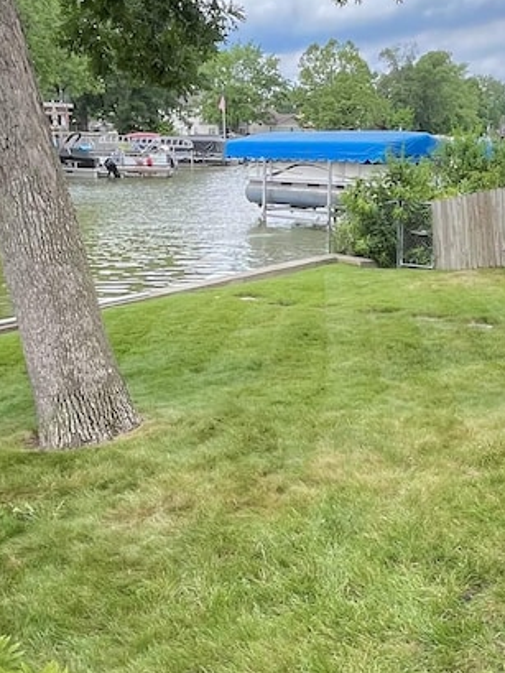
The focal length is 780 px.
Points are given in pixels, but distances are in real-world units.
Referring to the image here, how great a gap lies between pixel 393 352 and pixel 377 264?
6.44m

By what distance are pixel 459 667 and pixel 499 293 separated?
6.98m

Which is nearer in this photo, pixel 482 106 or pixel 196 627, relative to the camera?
pixel 196 627

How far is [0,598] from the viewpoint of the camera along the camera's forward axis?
2748 millimetres

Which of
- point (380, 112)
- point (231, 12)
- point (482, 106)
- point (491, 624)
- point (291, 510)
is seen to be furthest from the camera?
point (482, 106)

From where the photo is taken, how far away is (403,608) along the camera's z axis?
241 cm

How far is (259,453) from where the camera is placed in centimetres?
408

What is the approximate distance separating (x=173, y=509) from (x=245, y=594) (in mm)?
888

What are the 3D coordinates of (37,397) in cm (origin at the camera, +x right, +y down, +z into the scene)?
(-122, 36, 451)

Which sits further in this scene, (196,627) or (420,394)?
(420,394)

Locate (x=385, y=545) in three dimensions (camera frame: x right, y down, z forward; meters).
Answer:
(0.51, 0.79, 2.87)

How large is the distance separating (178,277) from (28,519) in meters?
10.1

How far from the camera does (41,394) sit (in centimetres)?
447

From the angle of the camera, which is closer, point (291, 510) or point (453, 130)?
point (291, 510)

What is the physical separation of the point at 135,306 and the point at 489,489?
6.72 m

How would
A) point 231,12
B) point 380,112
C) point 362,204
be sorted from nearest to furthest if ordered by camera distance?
point 231,12, point 362,204, point 380,112

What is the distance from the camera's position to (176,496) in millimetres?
3586

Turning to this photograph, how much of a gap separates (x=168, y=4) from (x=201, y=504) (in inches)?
187

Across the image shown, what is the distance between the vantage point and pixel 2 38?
13.9ft

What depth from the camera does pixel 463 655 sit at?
7.03 ft

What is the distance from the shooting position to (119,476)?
3.90 meters

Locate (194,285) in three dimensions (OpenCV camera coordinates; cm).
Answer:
(-81, -70, 1147)

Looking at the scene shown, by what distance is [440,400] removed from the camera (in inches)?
189
